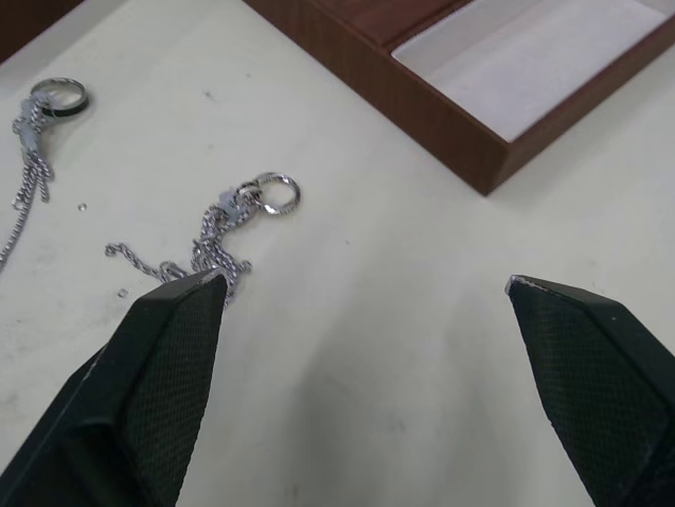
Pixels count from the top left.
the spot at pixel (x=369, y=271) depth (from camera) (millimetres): 147
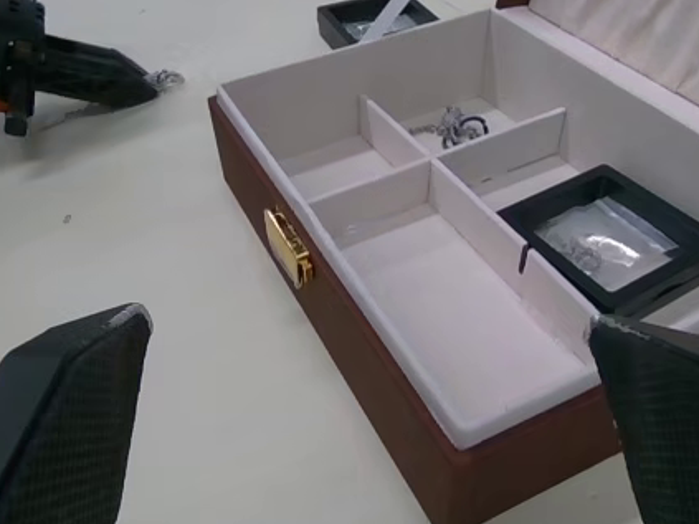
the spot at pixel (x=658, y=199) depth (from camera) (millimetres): 286
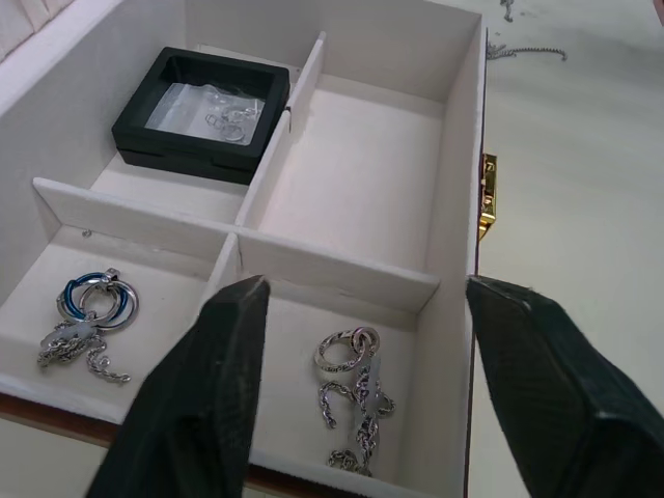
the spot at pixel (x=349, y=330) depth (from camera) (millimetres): 158
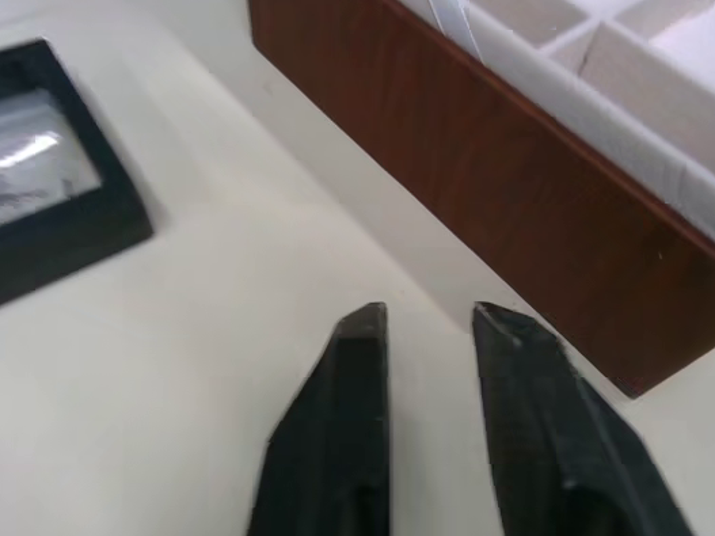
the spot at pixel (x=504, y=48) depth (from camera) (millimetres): 111
